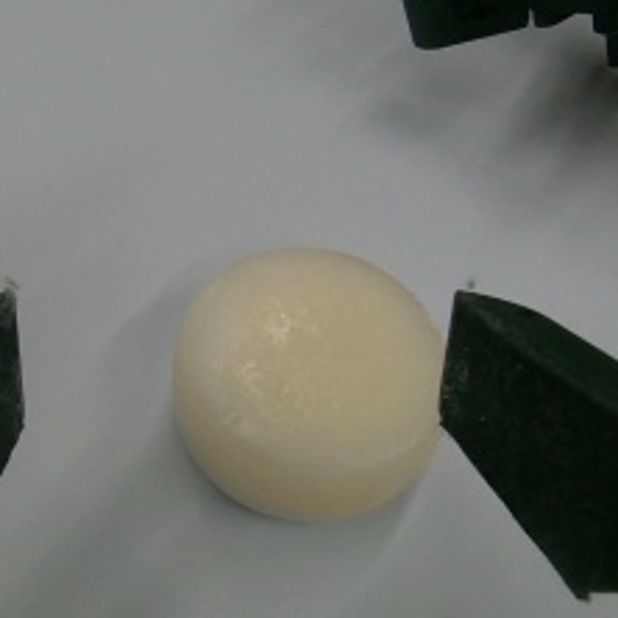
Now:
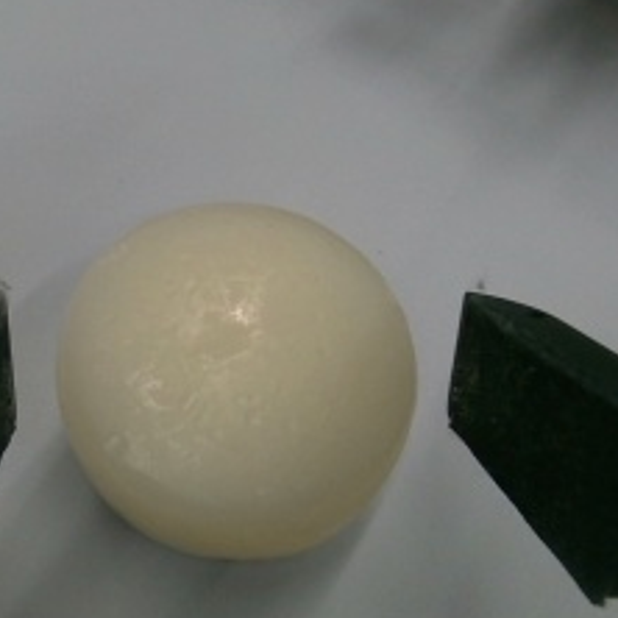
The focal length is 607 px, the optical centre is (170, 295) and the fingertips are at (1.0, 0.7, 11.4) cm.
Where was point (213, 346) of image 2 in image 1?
[298, 351]
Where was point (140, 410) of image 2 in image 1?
[248, 395]
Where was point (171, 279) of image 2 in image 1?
[264, 302]
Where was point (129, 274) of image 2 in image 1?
[232, 297]
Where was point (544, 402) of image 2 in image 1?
[531, 399]
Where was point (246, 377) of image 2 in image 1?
[324, 374]
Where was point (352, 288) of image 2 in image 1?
[399, 309]
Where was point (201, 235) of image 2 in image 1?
[283, 269]
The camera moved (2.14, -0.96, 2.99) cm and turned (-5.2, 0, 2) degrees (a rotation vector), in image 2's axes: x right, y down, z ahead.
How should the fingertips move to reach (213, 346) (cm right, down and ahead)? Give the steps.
Same point in image 1: (298, 351)
Lens distortion: small
With the camera's turn undone = (298, 351) rotated by (5.2, 0, -2) degrees = (298, 291)
Parallax in x = 298 - 213 = 85 px
Pixels from centre = 298 - 170 = 128 px
Depth = (focal length * move right - pixels from centre * move ahead) / parallax = (607 * 2.14 - 128 * 2.99) / 85 = (1298.98 - 382.72) / 85 = 916.26 / 85 = 10.8 cm
Right of the camera = (x - centre x) * depth / focal length = (213 - 170) * 10.8 / 607 = 0.8 cm
Down from the camera = (y - centre y) * depth / focal length = (346 - 295) * 10.8 / 607 = 0.9 cm
From the fingertips = (right, down, depth) - fingertips = (0.8, 0.9, 10.8) - (1.0, 0.7, 11.4) = (-0.2, 0.2, -0.6) cm
Between the fingers? yes
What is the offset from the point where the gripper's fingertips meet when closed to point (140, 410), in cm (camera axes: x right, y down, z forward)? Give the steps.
Same point in image 1: (248, 395)
Lens distortion: small
With the camera's turn undone = (248, 395) rotated by (5.2, 0, -2) degrees = (250, 336)
Parallax in x = 250 - 140 = 110 px
Pixels from centre = 250 - 170 = 80 px
Depth = (focal length * move right - pixels from centre * move ahead) / parallax = (607 * 2.14 - 80 * 2.99) / 110 = (1298.98 - 239.2) / 110 = 1059.78 / 110 = 9.6 cm
Right of the camera = (x - centre x) * depth / focal length = (140 - 170) * 9.6 / 607 = -0.5 cm
Down from the camera = (y - centre y) * depth / focal length = (410 - 295) * 9.6 / 607 = 1.8 cm
From the fingertips = (right, down, depth) - fingertips = (-0.5, 1.8, 9.6) - (1.0, 0.7, 11.4) = (-1.5, 1.1, -1.8) cm
Between the fingers? yes
